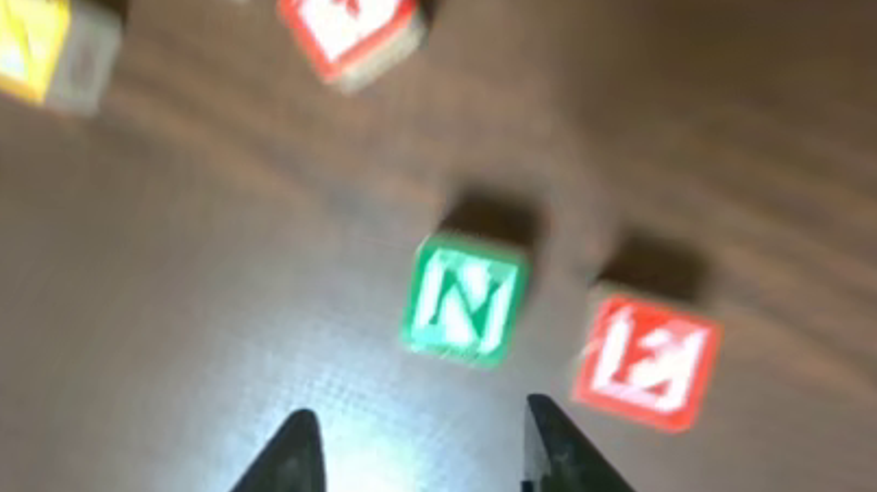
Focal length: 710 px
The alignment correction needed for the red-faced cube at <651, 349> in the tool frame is 6.5 centimetres right and 4.1 centimetres down.
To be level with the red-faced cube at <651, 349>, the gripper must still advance 8.3 centimetres.
